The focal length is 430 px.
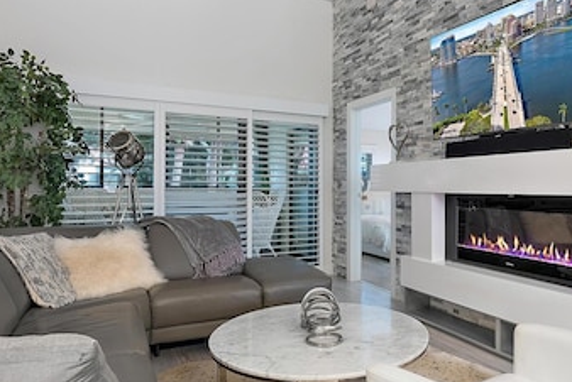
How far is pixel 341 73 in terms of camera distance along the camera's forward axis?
5027mm

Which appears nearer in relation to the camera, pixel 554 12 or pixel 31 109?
pixel 554 12

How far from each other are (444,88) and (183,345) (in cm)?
270

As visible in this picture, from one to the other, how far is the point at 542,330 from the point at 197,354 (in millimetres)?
2178

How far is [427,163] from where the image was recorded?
3144 mm

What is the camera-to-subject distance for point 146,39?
4422 mm

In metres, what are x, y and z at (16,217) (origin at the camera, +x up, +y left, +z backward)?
(-0.20, 2.02, -3.61)

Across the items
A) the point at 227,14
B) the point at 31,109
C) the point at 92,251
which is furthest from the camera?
the point at 227,14

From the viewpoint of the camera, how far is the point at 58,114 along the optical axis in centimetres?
369

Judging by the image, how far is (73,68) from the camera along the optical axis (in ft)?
13.8

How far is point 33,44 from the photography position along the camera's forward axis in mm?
4119

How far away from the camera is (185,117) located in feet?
15.2

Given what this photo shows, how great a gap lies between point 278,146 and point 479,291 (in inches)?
117

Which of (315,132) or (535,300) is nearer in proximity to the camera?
(535,300)

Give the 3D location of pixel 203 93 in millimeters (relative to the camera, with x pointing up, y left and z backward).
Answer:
(1010, 803, -4606)

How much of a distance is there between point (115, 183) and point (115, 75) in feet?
3.37

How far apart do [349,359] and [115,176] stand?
3.45 m

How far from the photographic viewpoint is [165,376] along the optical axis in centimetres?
256

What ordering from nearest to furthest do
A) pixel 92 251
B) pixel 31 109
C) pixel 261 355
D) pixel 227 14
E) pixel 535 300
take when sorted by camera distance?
pixel 261 355, pixel 535 300, pixel 92 251, pixel 31 109, pixel 227 14

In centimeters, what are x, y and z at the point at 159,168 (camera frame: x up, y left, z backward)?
(23, 122, -452)

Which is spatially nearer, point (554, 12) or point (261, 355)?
point (261, 355)

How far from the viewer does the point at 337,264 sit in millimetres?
5050

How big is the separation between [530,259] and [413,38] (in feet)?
7.41
